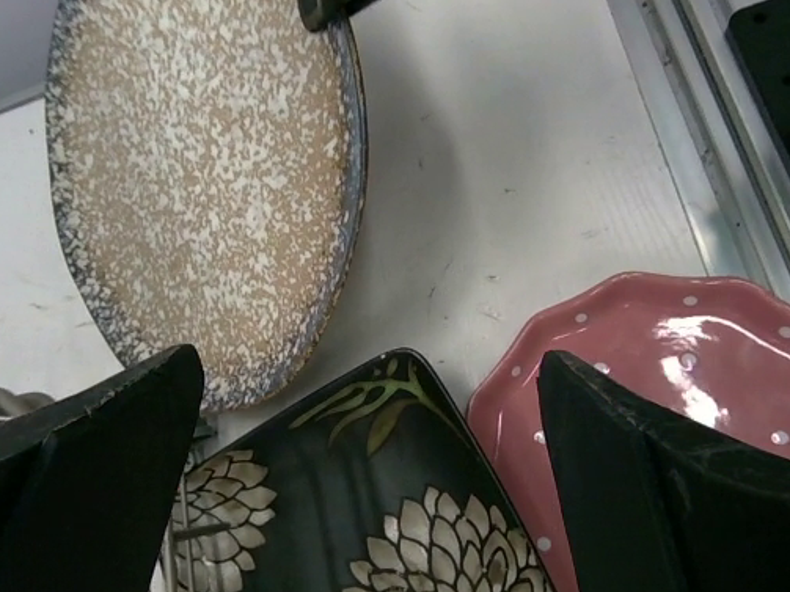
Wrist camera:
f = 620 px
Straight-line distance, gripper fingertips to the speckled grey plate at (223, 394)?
18.8cm

